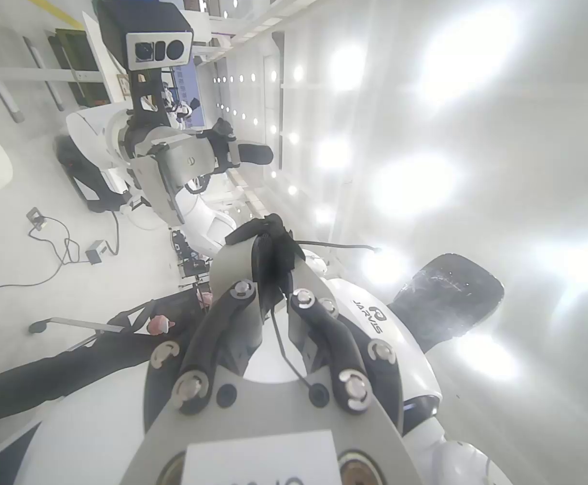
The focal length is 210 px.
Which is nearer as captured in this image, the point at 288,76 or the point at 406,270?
the point at 406,270

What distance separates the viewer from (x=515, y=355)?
3.186 m

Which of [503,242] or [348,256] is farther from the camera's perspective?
[348,256]

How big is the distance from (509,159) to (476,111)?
74.5 cm

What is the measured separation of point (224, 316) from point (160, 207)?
0.501ft

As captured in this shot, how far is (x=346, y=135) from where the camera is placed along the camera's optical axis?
4.517 m

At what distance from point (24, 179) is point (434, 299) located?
2.168 metres

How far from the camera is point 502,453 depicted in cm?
332.9

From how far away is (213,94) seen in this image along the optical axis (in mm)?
6410

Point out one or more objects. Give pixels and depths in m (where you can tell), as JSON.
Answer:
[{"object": "black zip tie", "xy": [341, 245]}, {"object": "white printed label", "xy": [263, 465], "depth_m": 0.048}]

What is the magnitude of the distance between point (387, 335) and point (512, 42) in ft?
12.981

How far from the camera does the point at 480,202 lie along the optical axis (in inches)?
125.69

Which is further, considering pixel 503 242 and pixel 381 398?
pixel 503 242

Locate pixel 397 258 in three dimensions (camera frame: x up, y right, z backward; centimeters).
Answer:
(-32.7, 204.3, -448.9)

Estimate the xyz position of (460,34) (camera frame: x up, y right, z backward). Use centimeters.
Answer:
(262.9, 208.7, -289.3)

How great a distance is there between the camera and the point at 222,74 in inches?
249.11

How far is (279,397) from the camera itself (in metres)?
0.060

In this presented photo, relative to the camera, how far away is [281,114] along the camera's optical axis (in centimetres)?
568.4
